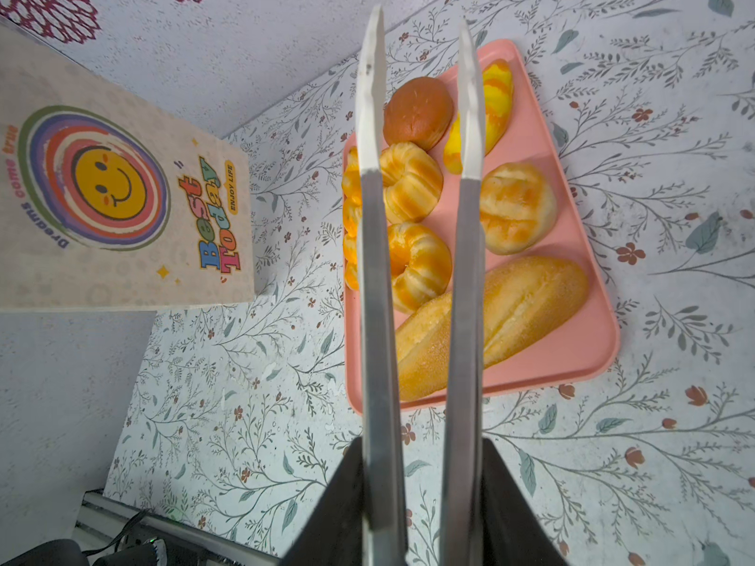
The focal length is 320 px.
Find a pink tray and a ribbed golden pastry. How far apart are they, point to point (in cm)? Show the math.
Pink tray: pixel (573, 354), depth ≈ 25.5 cm
Ribbed golden pastry: pixel (516, 193), depth ≈ 27.0 cm
Gap across the image ≈ 13.2 cm
Depth gap = 27.0 - 25.5 = 1.5 cm
Straight-line distance = sqrt(gap across the image^2 + depth gap^2) = sqrt(13.2^2 + 1.5^2) = 13.3 cm
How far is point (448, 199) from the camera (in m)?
0.366
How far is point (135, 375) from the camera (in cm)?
67.2
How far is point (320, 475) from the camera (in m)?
0.344
